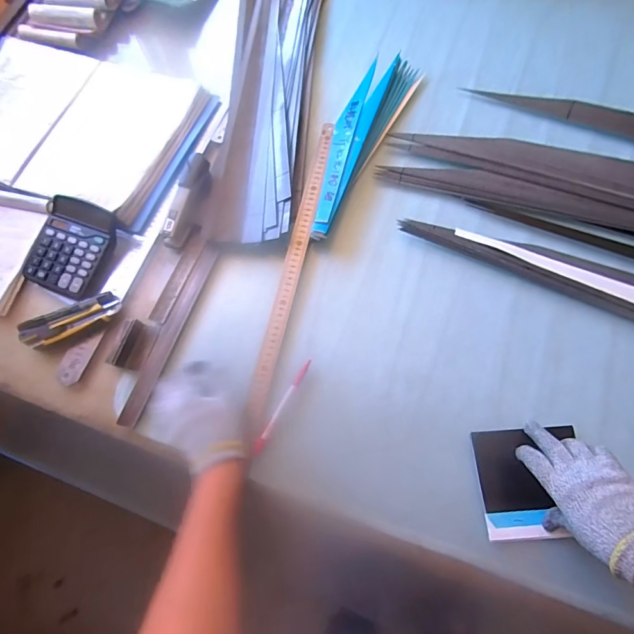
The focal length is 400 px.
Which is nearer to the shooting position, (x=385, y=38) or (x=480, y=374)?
(x=480, y=374)

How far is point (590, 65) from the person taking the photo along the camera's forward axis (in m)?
0.761

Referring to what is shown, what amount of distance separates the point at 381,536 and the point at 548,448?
0.228m

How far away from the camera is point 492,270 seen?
58.1 centimetres

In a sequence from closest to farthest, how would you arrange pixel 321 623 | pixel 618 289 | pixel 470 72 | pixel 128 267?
pixel 321 623 < pixel 618 289 < pixel 128 267 < pixel 470 72

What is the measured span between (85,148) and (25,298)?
13.95 inches

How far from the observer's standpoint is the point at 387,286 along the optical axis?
0.603 meters

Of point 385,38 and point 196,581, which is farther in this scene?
point 385,38

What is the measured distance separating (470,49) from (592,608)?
3.036ft

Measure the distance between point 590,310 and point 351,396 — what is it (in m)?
0.357

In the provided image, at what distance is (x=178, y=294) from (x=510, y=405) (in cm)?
50.1

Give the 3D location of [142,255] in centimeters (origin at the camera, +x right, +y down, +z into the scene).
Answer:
(-28.8, -10.2, 65.7)

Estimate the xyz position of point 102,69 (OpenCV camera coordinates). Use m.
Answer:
(-0.423, -0.487, 0.783)

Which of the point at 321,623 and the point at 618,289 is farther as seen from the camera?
the point at 618,289

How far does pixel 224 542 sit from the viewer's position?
1.193 ft

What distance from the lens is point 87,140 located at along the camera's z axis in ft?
2.636

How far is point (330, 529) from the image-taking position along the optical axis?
50.6 cm

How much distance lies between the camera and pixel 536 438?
18.79 inches

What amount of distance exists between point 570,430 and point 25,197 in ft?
2.998

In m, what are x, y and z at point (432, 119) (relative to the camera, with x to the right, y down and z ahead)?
(0.208, -0.357, 0.718)

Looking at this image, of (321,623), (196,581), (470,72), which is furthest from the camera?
(470,72)

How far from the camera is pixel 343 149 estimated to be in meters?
0.655

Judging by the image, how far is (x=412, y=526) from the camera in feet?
1.631
